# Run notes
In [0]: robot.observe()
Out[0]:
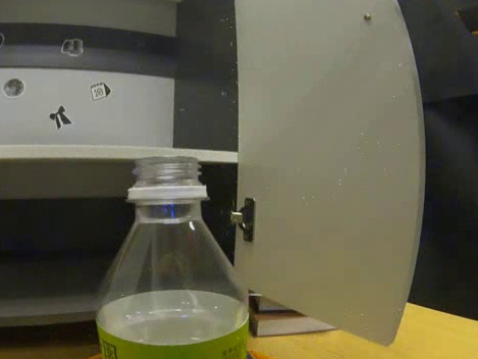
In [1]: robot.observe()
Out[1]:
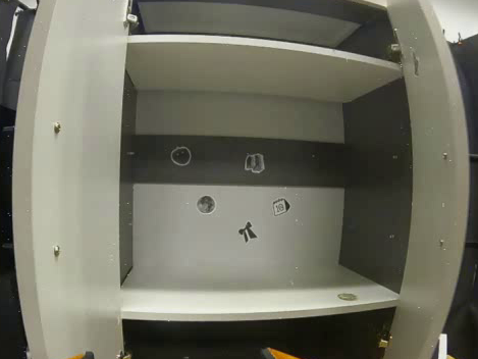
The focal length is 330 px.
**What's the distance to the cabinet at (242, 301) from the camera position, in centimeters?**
About 49.3 centimetres from the camera.

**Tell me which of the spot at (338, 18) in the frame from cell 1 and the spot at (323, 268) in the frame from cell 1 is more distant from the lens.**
Farther: the spot at (323, 268) in the frame from cell 1

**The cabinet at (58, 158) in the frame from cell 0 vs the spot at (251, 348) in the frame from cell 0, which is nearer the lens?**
The cabinet at (58, 158) in the frame from cell 0, I think.

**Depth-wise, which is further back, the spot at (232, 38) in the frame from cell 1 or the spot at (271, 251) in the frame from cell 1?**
I'd go with the spot at (271, 251) in the frame from cell 1.

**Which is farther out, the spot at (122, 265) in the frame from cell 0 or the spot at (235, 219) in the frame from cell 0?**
Looks like the spot at (235, 219) in the frame from cell 0.

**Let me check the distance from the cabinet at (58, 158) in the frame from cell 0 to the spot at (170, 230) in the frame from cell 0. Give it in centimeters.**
It comes to 25.1 centimetres.

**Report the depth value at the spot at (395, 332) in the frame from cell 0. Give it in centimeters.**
About 23.2 centimetres from the camera.

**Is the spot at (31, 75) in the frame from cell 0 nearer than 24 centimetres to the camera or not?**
no

